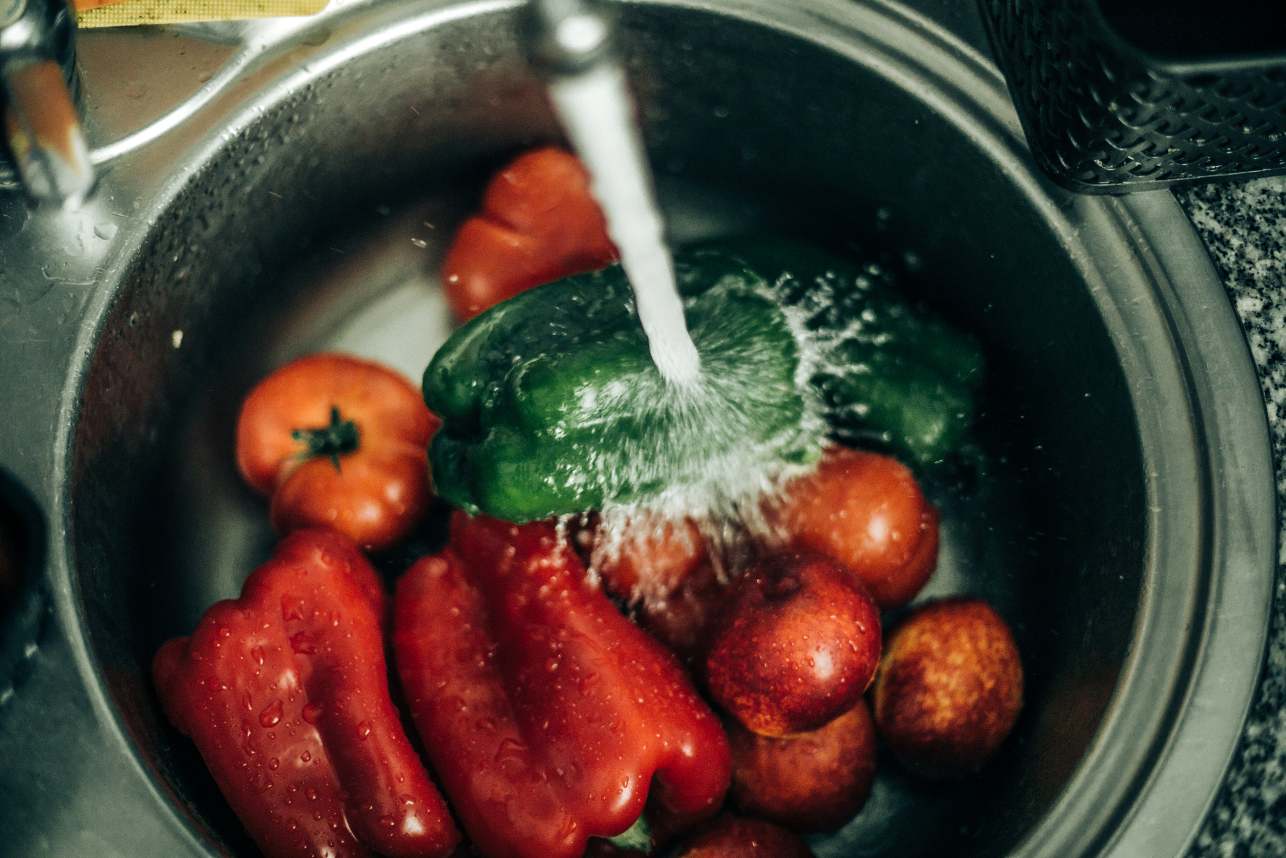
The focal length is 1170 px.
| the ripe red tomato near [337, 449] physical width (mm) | 73 |
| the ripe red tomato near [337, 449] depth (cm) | 41 |
